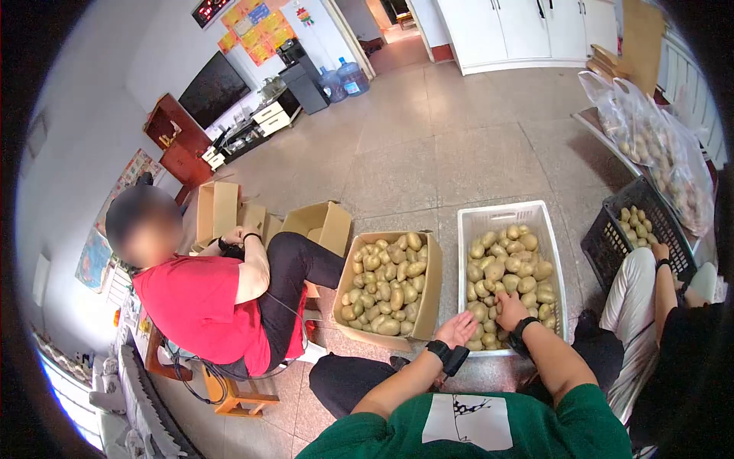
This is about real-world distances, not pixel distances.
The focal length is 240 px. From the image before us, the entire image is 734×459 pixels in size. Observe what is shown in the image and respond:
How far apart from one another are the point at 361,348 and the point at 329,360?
1.526ft

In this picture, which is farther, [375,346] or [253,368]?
[375,346]

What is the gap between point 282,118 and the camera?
9.145 feet

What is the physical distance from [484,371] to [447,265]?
47.2 cm

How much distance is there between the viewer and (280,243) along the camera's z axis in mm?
732

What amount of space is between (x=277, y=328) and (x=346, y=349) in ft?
1.21

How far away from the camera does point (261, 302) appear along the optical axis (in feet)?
2.17

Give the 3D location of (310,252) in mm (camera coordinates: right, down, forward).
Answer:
(-232, 105, 814)

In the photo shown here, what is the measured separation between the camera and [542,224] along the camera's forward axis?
66.1 cm

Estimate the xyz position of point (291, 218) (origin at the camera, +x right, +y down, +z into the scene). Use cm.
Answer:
(-47.5, -2.5, 127.8)

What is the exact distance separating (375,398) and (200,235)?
1.41 m

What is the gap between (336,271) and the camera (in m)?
0.94

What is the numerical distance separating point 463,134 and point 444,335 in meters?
1.38

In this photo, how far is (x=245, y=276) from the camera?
1.906 feet

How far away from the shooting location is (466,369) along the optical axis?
690mm

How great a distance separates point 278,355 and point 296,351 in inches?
3.47

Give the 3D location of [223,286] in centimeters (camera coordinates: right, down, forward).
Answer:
(-40.6, 17.0, 51.8)

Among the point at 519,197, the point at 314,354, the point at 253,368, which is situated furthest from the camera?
the point at 519,197

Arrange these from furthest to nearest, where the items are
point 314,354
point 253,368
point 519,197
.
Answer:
1. point 519,197
2. point 314,354
3. point 253,368

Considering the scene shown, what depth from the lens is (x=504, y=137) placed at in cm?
128.5

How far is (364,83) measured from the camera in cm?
262.6

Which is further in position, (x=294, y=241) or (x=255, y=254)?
(x=294, y=241)
